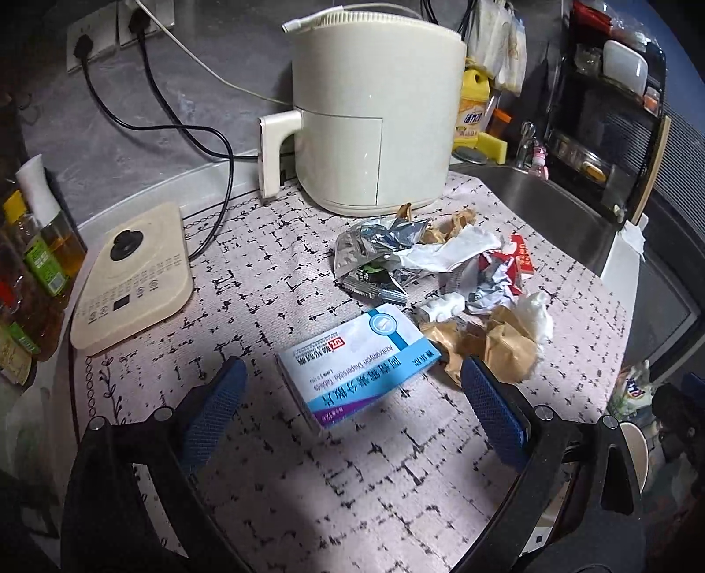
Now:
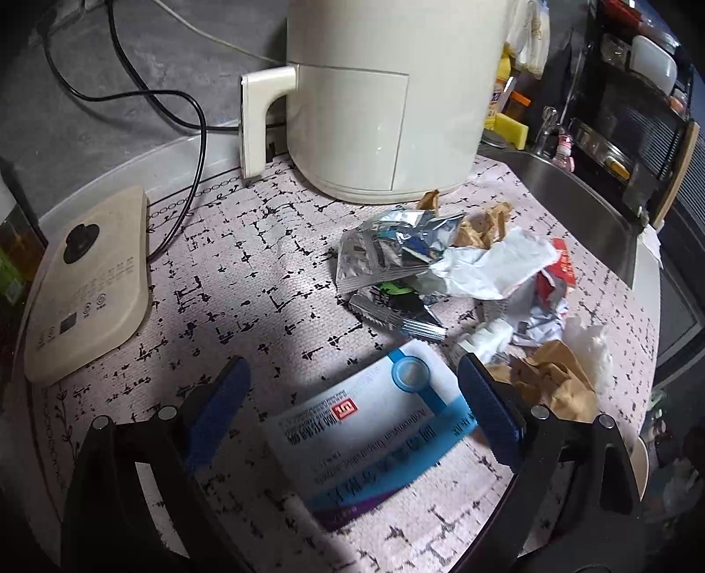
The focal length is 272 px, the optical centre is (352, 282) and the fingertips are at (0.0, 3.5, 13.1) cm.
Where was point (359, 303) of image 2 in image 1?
[349, 282]
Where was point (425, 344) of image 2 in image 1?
[394, 306]
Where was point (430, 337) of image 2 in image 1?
[397, 301]
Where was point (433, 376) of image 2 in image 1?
[399, 326]
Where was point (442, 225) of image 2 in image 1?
[410, 227]
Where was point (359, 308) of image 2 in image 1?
[349, 286]
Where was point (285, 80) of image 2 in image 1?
[293, 122]
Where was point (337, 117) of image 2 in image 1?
[332, 152]
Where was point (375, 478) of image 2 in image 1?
[356, 389]
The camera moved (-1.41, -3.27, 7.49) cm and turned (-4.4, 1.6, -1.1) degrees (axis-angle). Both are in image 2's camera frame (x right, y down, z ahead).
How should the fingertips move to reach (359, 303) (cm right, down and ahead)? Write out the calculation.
Match in image 1: (349, 282)
Lens distortion: small
Corrected for the turn = (349, 282) rotated by (4.4, -1.6, 1.1) degrees = (342, 261)
Parallax in y = 261 - 303 = -42 px
Pixels from centre = 261 - 282 = -21 px
Depth = (focal length · move down - pixels from centre · move ahead) / parallax = (272 · (-3.27) - (-21) · 7.49) / (-42) = (-889.44 - (-157.29)) / (-42) = -732.15 / (-42) = 17.4 cm
Right of the camera = (x - centre x) · depth / focal length = (359 - 352) · 17.4 / 272 = 0.4 cm
Down from the camera = (y - centre y) · depth / focal length = (303 - 282) · 17.4 / 272 = 1.3 cm
Offset = (right, down, depth) - fingertips = (0.4, 1.3, 17.4) - (0.0, 3.5, 13.1) = (0.4, -2.2, 4.3) cm
Is that point where the fingertips would close? no
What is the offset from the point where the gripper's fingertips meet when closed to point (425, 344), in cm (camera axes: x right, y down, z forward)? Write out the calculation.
Match in image 1: (394, 306)
Lens distortion: small
Corrected for the turn = (394, 306) rotated by (4.4, -1.6, 1.1) degrees = (386, 286)
Parallax in y = 286 - 344 = -58 px
Pixels from centre = 286 - 282 = 4 px
Depth = (focal length · move down - pixels from centre · move ahead) / parallax = (272 · (-3.27) - 4 · 7.49) / (-58) = (-889.44 - 29.96) / (-58) = -919.4 / (-58) = 15.9 cm
Right of the camera ≈ 4.5 cm
Down from the camera ≈ 3.8 cm
Offset = (right, down, depth) - fingertips = (4.5, 3.8, 15.9) - (0.0, 3.5, 13.1) = (4.5, 0.3, 2.8) cm
Is that point where the fingertips would close? no
